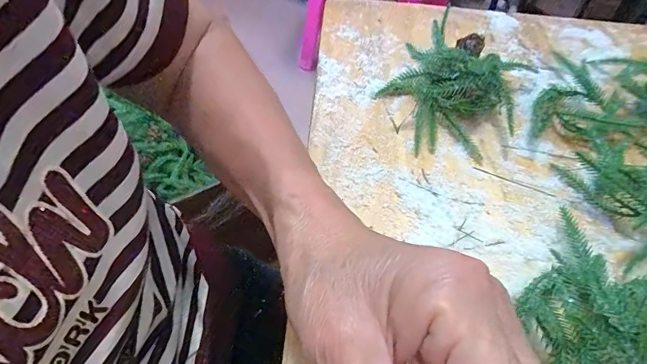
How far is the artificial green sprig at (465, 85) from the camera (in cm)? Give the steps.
Edges: (405, 44), (514, 120)
Physical size ≈ 12.4 cm
Apparent size = √((514 - 405)² + (120 - 44)²) = 133 px
Focal length ≈ 390 px
Distance from the camera = focal length · physical size / apparent size = 390 · 12.4 / 133 = 36.4 cm
